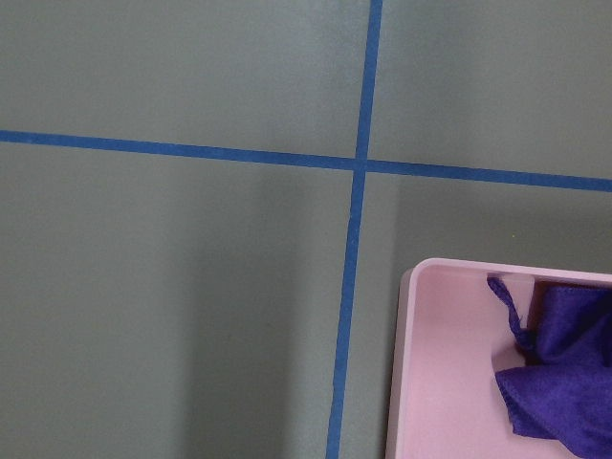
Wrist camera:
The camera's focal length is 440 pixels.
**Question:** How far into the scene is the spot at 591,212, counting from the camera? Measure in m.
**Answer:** about 0.347 m

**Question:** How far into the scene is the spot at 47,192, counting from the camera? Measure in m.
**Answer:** about 0.382 m

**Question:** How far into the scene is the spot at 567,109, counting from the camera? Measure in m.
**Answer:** about 0.352 m

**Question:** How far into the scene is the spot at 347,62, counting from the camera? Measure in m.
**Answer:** about 0.367 m

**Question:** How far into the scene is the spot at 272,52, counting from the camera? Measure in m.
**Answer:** about 0.373 m

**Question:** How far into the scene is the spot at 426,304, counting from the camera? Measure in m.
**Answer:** about 0.350 m

